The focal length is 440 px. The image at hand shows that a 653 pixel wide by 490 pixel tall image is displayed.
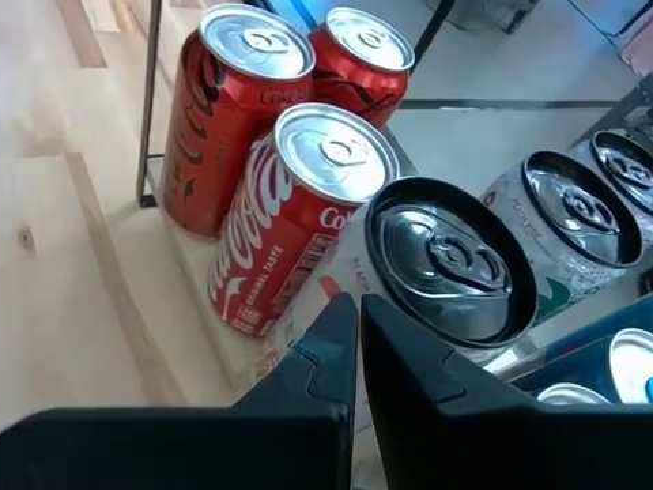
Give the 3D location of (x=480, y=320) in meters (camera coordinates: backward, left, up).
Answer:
(-0.124, -0.043, -0.021)

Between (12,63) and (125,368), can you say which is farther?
(12,63)

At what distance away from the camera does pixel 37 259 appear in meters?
0.277

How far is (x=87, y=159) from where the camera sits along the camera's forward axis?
1.085 ft

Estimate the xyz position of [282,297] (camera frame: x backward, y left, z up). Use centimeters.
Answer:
(-20.9, 2.1, -2.4)

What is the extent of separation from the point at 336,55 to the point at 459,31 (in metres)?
3.138

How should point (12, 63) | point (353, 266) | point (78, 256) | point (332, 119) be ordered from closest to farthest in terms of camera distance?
point (353, 266) < point (332, 119) < point (78, 256) < point (12, 63)

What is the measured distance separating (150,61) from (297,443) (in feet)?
0.827

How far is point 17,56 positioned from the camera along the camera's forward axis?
1.182 ft

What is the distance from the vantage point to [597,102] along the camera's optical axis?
319.2cm

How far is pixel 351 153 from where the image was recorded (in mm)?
181

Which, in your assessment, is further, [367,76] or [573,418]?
[367,76]

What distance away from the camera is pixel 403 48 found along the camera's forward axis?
0.840 feet

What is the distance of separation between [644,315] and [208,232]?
22.5 cm

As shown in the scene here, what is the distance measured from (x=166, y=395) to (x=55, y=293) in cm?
9.3

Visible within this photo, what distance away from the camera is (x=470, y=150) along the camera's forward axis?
2180 millimetres

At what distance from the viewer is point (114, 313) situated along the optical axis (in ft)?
0.907
